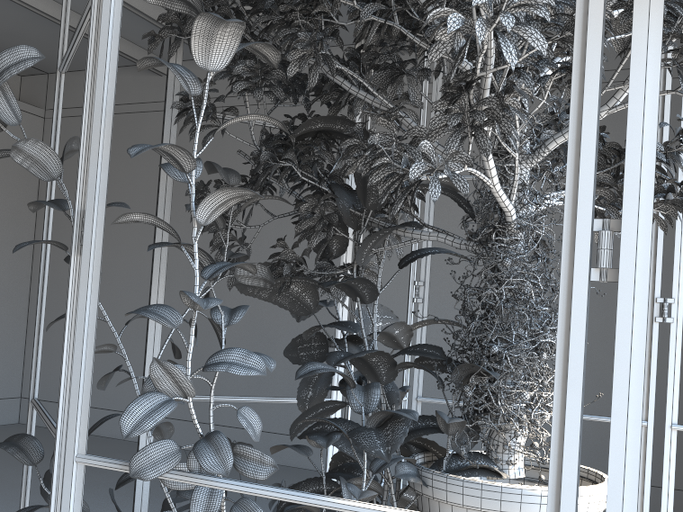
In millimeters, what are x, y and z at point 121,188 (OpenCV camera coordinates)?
(-2568, -784, 9275)

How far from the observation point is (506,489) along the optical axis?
2.06 metres

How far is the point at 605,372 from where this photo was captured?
6.89 meters

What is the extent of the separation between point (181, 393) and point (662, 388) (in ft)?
19.6

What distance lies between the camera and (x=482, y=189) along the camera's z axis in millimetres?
3150

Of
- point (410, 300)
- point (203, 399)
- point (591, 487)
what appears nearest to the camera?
point (591, 487)

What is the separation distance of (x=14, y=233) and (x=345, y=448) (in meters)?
8.26

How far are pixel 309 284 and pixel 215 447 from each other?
3.66 feet

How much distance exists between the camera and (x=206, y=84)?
158 centimetres

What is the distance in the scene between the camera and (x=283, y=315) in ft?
27.0

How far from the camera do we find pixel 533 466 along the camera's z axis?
2.39m

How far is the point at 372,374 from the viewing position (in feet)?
8.14

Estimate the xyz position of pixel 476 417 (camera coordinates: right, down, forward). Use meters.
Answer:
(0.40, 0.48, 2.37)

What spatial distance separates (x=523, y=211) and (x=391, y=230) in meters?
0.40

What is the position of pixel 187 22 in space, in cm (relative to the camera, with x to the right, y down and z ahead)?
(-54, -82, 282)

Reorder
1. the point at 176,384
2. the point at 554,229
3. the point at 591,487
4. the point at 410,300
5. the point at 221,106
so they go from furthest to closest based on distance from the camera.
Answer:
1. the point at 221,106
2. the point at 554,229
3. the point at 410,300
4. the point at 591,487
5. the point at 176,384

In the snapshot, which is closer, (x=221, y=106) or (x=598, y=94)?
(x=598, y=94)

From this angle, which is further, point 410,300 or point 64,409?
point 410,300

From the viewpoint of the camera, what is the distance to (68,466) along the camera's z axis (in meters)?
1.79

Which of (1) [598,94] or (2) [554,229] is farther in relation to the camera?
(2) [554,229]

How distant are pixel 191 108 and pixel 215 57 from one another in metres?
1.11

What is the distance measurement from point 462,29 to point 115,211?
27.4ft

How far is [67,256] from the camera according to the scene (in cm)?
217
